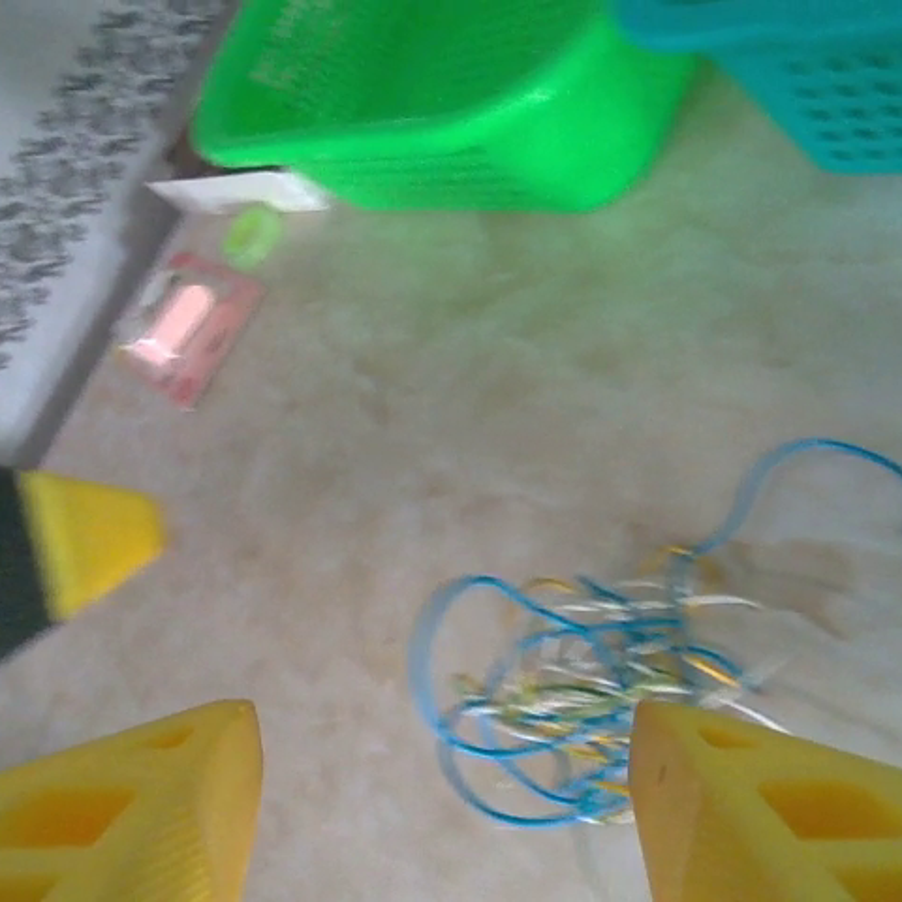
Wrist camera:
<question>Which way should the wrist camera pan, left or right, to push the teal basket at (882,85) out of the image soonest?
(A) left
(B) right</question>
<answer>(A) left</answer>
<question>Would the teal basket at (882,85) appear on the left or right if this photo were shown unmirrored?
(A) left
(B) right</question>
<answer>(B) right</answer>
